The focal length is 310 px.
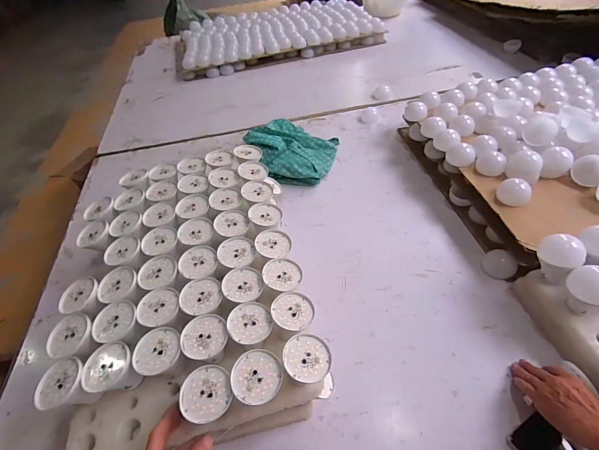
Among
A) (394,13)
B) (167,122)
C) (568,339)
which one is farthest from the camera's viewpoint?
(394,13)

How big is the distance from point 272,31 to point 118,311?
1.504m

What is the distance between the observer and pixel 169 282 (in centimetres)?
50.8

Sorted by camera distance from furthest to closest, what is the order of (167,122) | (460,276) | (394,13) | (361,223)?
(394,13)
(167,122)
(361,223)
(460,276)

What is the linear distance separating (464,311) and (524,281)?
5.06 inches

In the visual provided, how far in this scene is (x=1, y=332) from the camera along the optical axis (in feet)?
4.713

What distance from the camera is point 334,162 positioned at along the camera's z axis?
955 mm

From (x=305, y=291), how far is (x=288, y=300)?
185 millimetres

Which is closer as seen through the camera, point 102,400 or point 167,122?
point 102,400

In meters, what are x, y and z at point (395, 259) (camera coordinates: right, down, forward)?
(0.222, 0.081, 0.714)

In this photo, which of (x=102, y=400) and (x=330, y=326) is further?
(x=330, y=326)

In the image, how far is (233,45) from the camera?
1.452 metres

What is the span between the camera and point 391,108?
109.8 centimetres

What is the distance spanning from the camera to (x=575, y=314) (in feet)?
1.713

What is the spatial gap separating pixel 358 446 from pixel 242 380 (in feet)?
0.801

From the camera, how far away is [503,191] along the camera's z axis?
67.1 centimetres

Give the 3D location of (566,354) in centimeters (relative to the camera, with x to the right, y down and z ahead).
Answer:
(46.2, 22.3, 53.2)

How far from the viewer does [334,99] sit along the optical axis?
1277 mm

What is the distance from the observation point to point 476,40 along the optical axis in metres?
1.476

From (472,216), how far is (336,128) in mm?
535

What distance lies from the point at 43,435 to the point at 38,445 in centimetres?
1.4

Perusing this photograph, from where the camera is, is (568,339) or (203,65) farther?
(203,65)

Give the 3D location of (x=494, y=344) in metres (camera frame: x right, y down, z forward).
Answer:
(0.365, 0.223, 0.574)
